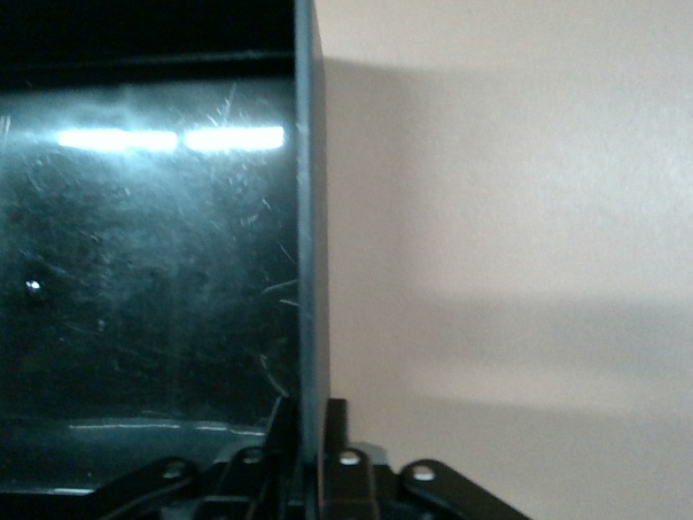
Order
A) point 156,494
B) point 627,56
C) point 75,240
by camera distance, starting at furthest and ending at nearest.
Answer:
1. point 75,240
2. point 627,56
3. point 156,494

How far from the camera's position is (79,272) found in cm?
22.7

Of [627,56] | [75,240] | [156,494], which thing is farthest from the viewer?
[75,240]

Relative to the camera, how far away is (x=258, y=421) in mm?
221

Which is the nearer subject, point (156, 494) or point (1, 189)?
point (156, 494)

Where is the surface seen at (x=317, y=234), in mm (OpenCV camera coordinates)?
(-9, -8, 135)

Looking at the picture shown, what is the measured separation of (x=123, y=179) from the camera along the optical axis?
8.79 inches

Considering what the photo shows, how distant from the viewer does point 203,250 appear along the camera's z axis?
221 mm

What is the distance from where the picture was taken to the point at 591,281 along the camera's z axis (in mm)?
209

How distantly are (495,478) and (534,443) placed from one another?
26mm

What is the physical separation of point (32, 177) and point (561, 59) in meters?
0.267

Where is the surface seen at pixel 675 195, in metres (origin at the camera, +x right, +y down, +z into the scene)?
(0.151, -0.030, 0.203)

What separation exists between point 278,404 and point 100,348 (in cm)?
13.0

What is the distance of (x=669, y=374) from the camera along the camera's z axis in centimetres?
20.9

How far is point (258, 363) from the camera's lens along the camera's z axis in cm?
22.0

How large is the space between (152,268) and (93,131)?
0.075 meters

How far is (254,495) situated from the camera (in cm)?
10.1

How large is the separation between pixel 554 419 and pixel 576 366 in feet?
0.093

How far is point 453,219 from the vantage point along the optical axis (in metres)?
0.213

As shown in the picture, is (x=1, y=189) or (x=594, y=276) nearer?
(x=594, y=276)

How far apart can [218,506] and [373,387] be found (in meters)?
0.136

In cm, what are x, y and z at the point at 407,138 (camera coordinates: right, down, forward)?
(2.9, -5.8, 21.2)

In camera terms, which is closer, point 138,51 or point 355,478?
point 355,478
